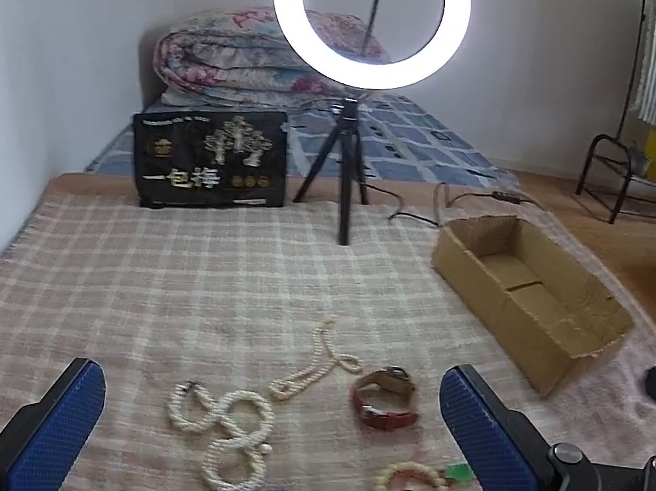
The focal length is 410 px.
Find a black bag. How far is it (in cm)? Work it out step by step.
Pixel: (192, 156)
Endpoints: (133, 158), (286, 158)
Span in pixels = 286 - 133 = 153 px
Actual span ~ 23.2 cm
Distance from the camera = focal length * actual span / span in pixels = 410 * 23.2 / 153 = 62.2 cm
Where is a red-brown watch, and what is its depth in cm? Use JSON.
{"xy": [392, 379], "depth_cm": 34.1}
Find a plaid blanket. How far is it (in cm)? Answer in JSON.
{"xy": [221, 298], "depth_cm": 44.7}
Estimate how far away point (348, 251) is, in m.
0.544
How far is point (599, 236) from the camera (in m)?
1.335
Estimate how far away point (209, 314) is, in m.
0.426
